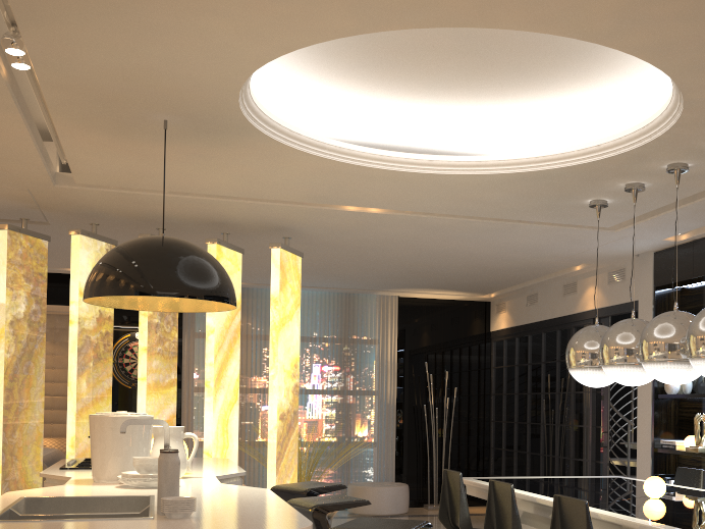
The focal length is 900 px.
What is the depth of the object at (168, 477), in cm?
299.8
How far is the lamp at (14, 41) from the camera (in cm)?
367.1
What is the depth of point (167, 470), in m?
3.06
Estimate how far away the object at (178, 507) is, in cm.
292.5
